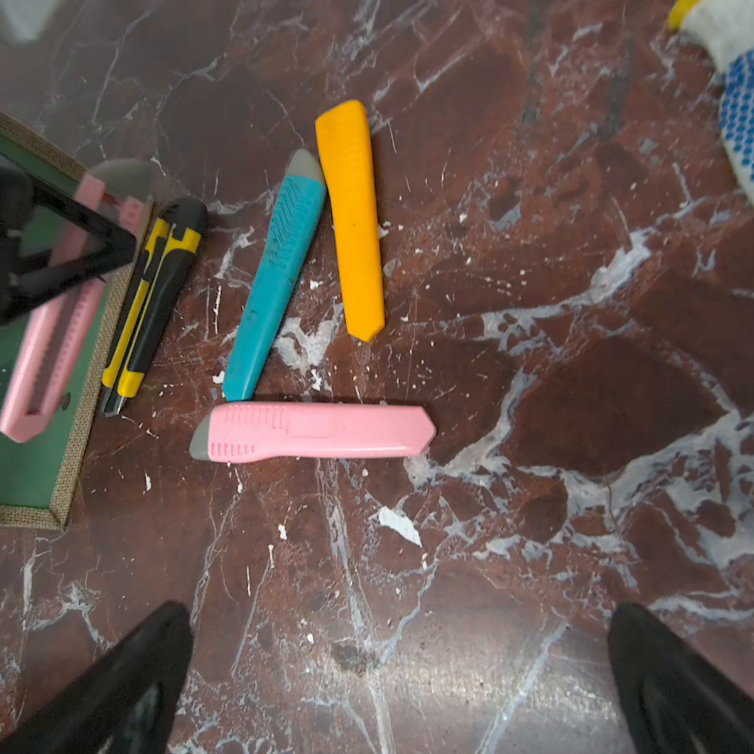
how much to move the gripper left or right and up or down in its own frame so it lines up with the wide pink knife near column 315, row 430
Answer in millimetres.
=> To center the wide pink knife near column 315, row 430 on the tool axis, the gripper moves 47 mm to the left and 43 mm down.
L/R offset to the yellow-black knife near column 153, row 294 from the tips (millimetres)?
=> The sideways correction needed to align the end effector with the yellow-black knife near column 153, row 294 is 175 mm to the left.
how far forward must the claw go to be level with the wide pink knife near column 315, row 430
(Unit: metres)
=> Projected onto the approach axis, the distance from the fingertips to the wide pink knife near column 315, row 430 comes to 0.139 m.
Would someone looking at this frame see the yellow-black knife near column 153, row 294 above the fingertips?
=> Yes.
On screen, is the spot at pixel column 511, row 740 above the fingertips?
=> No.
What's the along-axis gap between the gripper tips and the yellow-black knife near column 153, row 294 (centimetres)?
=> The axial distance from the jaws to the yellow-black knife near column 153, row 294 is 23.1 cm.
